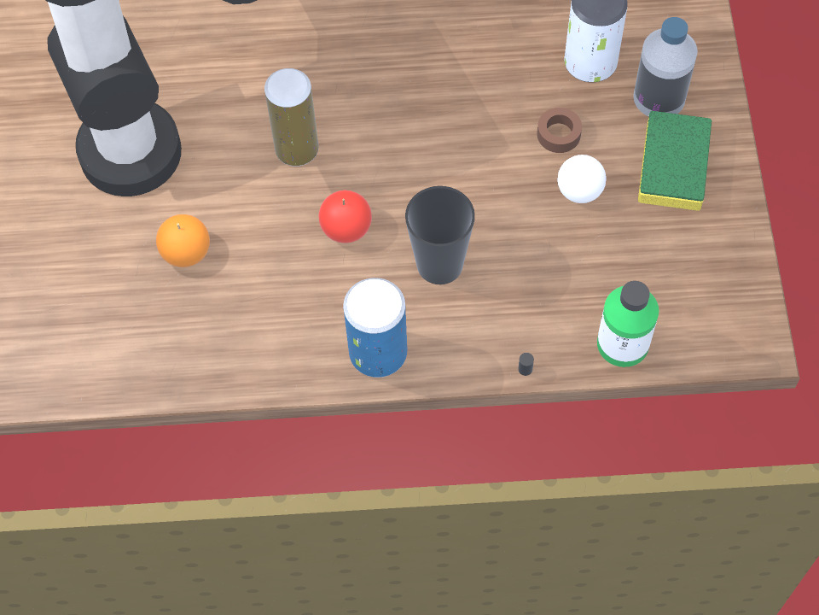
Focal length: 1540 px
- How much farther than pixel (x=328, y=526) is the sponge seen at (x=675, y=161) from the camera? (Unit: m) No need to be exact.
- ~0.3 m
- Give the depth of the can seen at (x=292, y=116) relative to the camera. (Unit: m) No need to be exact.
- ~1.8 m
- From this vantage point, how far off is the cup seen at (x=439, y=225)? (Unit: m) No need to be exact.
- ~1.8 m
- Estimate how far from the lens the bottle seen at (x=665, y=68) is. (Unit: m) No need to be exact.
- ~1.8 m
